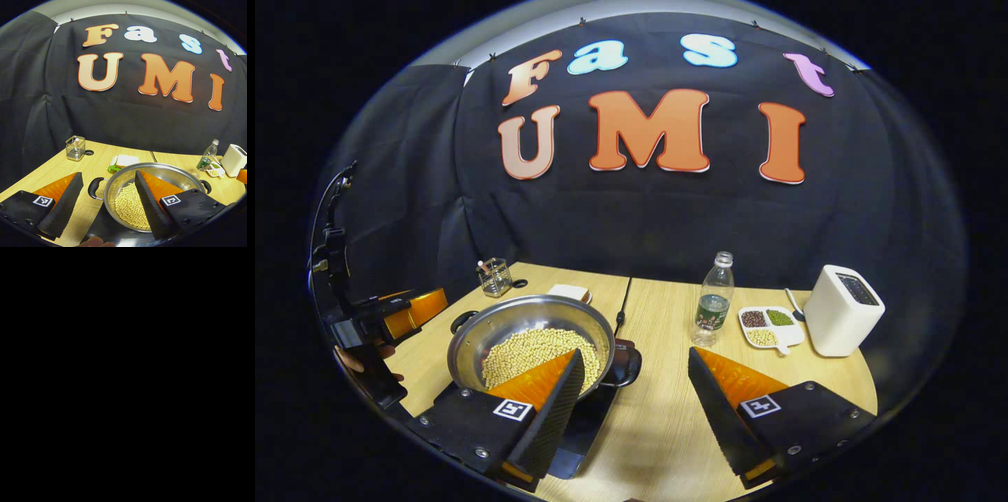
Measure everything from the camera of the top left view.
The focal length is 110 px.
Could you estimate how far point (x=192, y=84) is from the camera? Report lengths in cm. 57.8
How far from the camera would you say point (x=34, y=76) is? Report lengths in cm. 53.8
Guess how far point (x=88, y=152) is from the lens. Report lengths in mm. 616
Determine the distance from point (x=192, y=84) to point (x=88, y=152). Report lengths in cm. 85.3
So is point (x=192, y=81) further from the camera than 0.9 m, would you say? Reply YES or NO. NO
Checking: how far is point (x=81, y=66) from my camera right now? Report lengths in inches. 24.1
